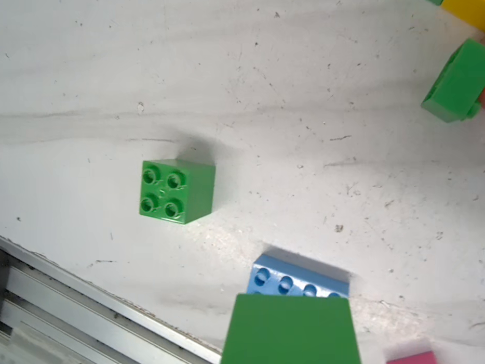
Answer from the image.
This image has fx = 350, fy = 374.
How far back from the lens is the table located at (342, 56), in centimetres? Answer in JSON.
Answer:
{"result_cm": 22}
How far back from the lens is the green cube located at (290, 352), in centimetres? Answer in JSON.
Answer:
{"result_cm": 8}
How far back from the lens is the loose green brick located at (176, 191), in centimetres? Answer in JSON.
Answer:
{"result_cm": 21}
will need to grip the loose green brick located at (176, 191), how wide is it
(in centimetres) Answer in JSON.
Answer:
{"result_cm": 5}
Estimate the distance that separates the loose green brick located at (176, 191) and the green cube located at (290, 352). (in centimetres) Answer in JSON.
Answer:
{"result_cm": 15}
